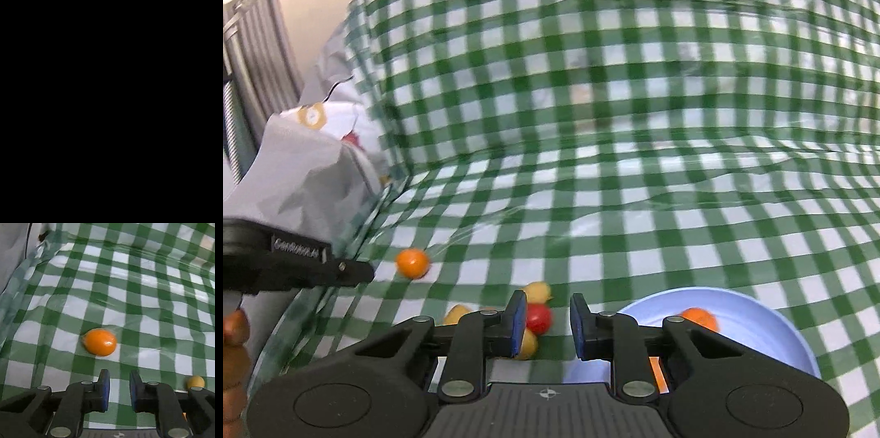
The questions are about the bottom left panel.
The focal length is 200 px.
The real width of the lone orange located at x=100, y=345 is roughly 4.5 centimetres.
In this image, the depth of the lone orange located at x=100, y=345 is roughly 24.5 centimetres.
